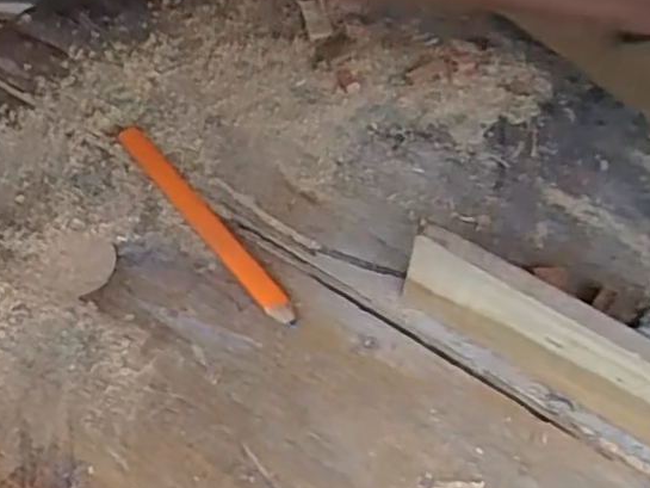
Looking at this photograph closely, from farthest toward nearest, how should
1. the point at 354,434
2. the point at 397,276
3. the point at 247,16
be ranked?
the point at 247,16, the point at 397,276, the point at 354,434

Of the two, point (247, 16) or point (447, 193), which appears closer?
point (447, 193)

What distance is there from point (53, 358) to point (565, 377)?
207mm

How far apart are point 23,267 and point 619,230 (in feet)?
0.89

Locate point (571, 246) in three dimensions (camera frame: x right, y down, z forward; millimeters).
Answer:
(112, 1, 332)

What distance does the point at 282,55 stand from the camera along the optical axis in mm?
403

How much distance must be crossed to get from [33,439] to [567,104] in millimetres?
295

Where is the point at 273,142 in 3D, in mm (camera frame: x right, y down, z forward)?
(-26, -51, 372)

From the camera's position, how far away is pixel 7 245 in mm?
341

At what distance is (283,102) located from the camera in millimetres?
388

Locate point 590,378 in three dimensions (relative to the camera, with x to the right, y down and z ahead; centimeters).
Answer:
(10.0, 5.1, 27.4)

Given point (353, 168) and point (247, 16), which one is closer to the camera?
point (353, 168)

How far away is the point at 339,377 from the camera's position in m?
0.30

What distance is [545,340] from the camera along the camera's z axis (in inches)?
10.71

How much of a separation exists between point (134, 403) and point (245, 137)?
146mm

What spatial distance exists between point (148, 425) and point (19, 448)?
4.9 centimetres

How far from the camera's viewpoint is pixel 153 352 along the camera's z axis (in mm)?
308

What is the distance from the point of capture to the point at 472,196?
1.148ft

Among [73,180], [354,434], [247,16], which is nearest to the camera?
[354,434]

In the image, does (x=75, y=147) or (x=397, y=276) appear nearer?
(x=397, y=276)

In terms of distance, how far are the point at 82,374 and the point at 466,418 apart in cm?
15.6

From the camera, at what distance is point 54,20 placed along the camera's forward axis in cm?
43.5

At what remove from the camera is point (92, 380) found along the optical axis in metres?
0.30
